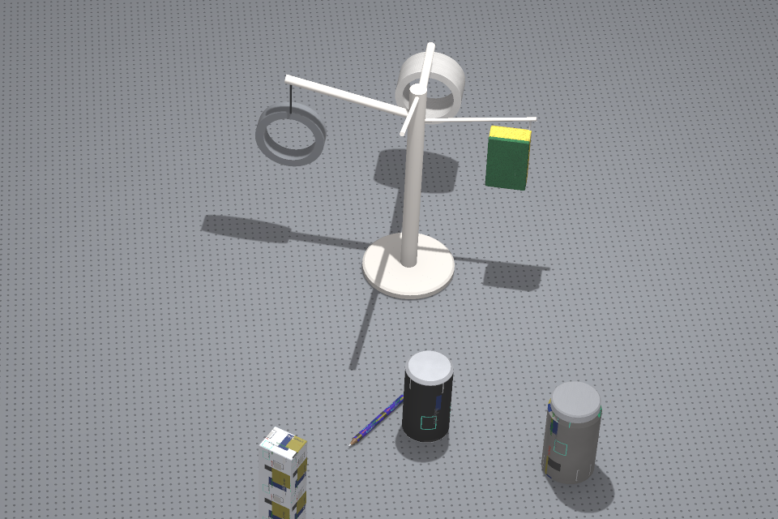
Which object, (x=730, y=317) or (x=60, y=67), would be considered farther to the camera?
(x=60, y=67)

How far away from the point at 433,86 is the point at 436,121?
53.0 centimetres

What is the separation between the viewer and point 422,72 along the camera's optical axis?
3.477 m

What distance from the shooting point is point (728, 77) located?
157.40 inches

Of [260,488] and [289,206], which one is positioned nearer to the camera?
[260,488]

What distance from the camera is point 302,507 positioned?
3.188 meters

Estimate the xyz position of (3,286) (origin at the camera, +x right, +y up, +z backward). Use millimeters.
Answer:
(-565, -40, -3573)

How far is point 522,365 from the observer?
11.460ft

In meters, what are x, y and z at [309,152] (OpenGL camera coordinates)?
(-0.115, 0.155, -3.520)

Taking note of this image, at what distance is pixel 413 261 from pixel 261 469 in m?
0.582

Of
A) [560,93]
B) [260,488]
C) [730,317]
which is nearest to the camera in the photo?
[260,488]

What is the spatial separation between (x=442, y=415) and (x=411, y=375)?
84 mm

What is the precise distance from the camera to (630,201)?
3.763m

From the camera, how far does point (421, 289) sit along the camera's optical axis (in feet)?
11.750

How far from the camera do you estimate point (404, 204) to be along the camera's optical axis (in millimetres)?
3538

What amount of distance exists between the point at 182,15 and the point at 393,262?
2.295 ft

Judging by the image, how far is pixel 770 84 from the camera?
13.084 ft
